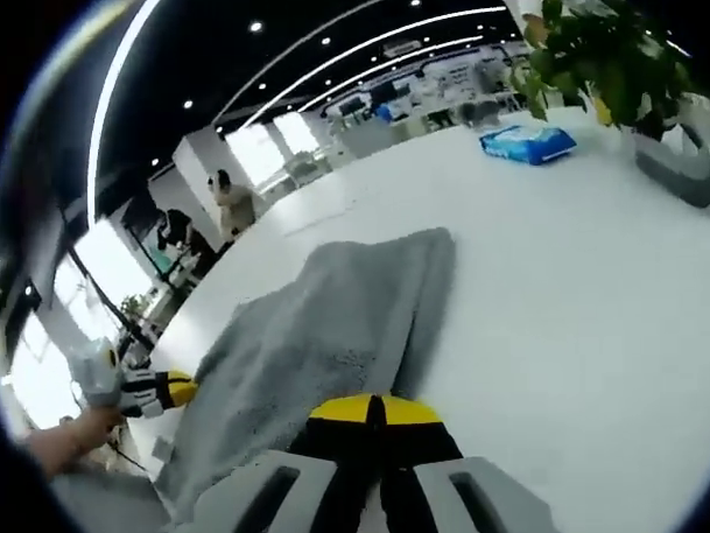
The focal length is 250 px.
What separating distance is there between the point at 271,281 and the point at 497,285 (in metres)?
0.301

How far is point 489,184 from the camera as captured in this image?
0.290 meters

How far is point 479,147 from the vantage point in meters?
0.425

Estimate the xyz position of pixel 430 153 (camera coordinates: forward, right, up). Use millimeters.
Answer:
(513, 173, 267)

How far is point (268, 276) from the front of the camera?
37.2cm

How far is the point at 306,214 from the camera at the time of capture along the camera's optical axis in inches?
21.05

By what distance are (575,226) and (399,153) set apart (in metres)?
0.544

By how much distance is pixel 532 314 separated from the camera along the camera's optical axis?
0.442 ft

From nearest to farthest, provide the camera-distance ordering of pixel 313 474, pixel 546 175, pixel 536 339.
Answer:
1. pixel 313 474
2. pixel 536 339
3. pixel 546 175

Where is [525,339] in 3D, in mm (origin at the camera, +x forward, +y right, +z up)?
(125, 108, -46)

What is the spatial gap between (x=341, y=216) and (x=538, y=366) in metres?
0.375

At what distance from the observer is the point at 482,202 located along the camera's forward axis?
26.5cm

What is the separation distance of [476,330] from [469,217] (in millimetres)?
152

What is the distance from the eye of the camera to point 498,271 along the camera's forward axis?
178 mm

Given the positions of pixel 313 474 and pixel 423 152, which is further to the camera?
pixel 423 152

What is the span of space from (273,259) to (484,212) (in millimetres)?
341

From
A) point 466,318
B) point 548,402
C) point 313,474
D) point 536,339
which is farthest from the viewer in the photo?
point 466,318

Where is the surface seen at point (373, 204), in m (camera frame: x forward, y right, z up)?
(0.399, 0.030, 0.103)

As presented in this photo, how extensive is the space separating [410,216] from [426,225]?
0.040m

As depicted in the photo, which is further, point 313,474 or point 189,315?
point 189,315

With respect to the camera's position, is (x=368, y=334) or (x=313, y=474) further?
(x=368, y=334)

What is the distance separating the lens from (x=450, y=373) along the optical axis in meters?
0.136

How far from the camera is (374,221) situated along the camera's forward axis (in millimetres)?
348
